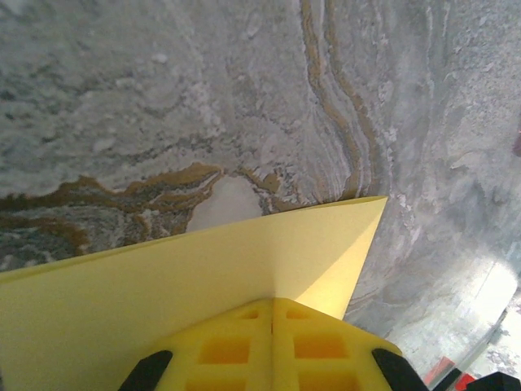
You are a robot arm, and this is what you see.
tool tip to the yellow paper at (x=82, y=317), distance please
approx. 5.2 centimetres
